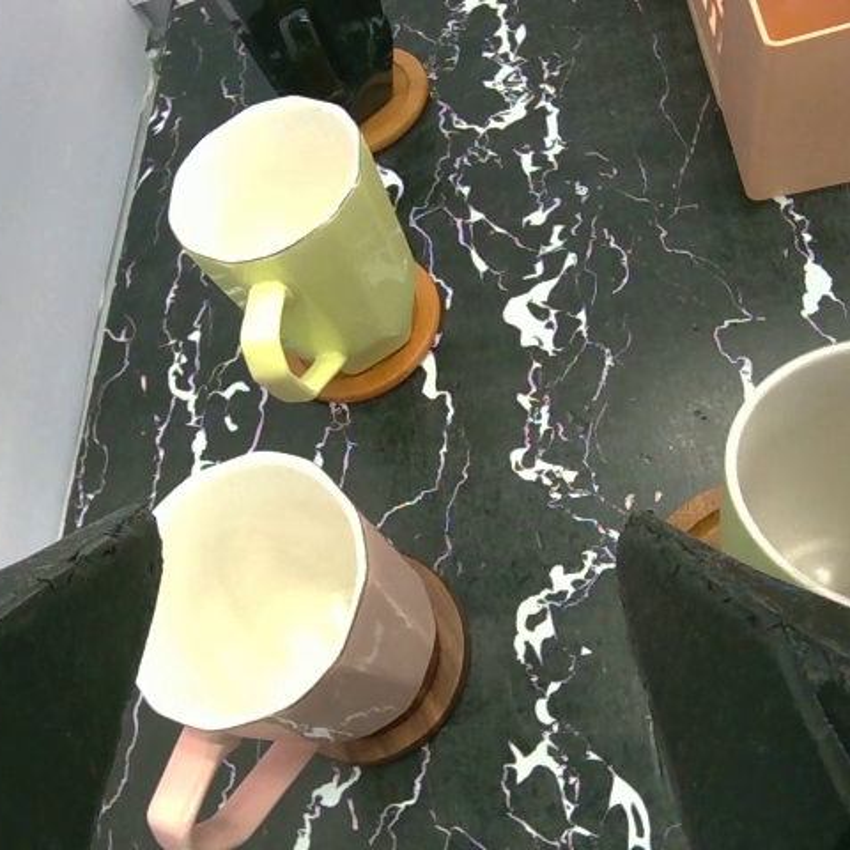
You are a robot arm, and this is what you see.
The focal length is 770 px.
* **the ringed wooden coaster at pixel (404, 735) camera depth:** 0.301 meters
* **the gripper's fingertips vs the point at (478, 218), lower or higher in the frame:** lower
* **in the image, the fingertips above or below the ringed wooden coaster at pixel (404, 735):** above
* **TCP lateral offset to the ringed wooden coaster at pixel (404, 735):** 0.005 meters right
